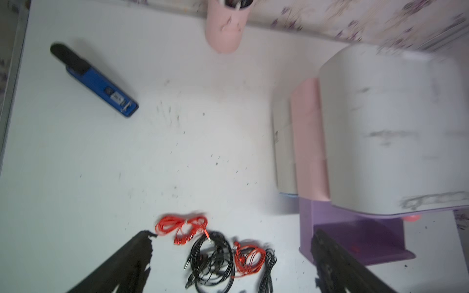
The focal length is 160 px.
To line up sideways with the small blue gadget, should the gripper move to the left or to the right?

Left.

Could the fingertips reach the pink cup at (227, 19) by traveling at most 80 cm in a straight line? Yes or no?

Yes.

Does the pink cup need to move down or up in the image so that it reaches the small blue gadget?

Down.

